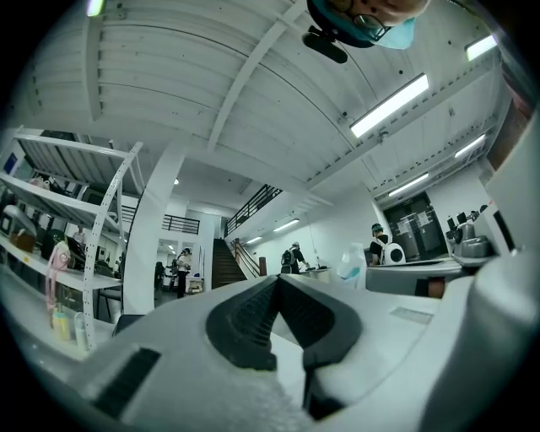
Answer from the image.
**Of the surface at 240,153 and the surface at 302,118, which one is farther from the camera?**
The surface at 240,153 is the farther one.

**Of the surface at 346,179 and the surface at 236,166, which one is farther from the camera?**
The surface at 346,179 is the farther one.

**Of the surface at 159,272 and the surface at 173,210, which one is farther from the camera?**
The surface at 173,210 is the farther one.

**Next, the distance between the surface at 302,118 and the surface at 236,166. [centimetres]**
Approximately 116 centimetres.

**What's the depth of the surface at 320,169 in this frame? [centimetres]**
236 centimetres from the camera.

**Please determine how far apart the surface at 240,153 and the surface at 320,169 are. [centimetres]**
About 152 centimetres.

